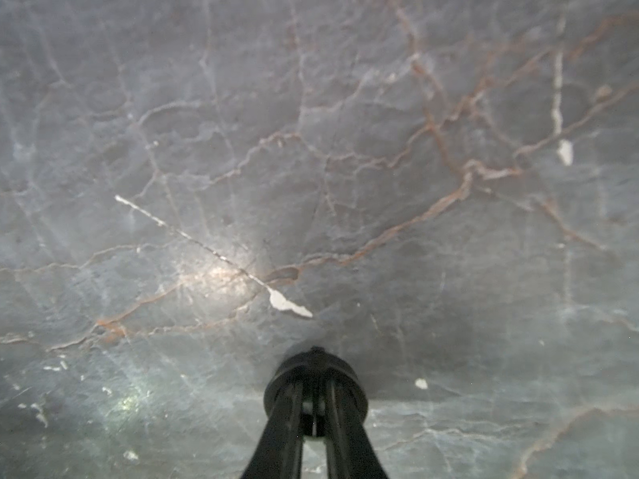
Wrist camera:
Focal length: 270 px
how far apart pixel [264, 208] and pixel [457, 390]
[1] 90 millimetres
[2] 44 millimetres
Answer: [1]
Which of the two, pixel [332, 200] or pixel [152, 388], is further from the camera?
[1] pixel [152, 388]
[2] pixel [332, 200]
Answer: [1]
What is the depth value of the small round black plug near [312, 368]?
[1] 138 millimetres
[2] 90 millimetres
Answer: [2]
